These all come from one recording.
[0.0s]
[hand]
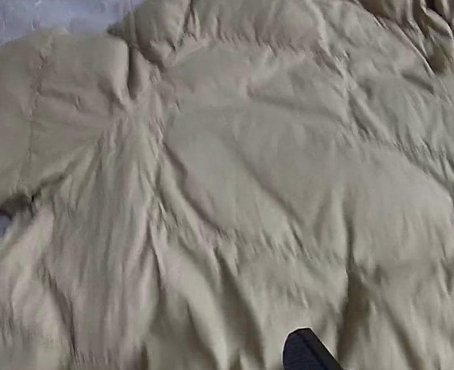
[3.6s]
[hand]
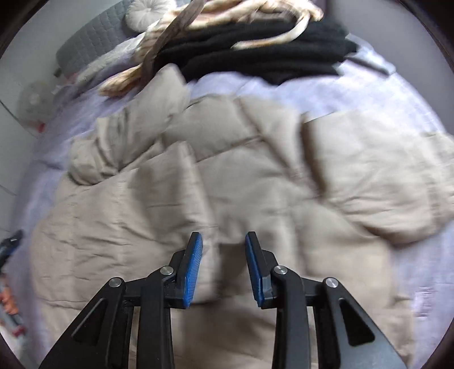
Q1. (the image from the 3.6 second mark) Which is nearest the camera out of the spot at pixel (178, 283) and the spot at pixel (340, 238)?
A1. The spot at pixel (178, 283)

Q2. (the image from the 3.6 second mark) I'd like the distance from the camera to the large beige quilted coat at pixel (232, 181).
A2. 0.137 m

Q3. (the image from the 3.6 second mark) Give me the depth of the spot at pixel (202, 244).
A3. 0.120 m

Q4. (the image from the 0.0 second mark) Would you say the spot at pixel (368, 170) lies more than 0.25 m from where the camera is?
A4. No

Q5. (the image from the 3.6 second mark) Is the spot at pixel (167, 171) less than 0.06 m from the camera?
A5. No

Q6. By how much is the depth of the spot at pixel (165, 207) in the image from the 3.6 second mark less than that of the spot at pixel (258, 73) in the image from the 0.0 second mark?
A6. 0.075 m

